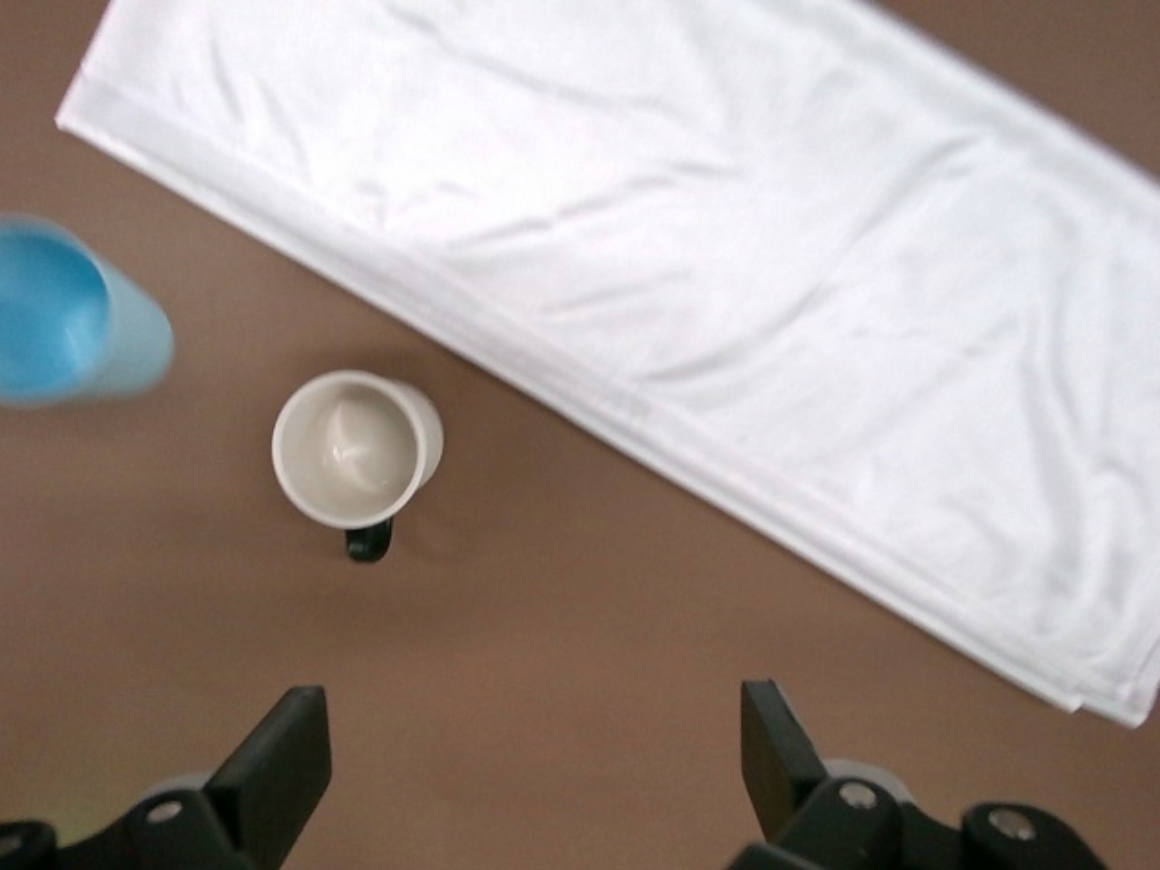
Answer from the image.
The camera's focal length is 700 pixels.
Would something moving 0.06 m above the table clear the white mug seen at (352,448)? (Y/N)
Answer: N
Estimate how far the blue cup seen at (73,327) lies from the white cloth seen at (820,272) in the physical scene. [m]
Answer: 0.522
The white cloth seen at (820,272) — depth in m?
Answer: 0.502
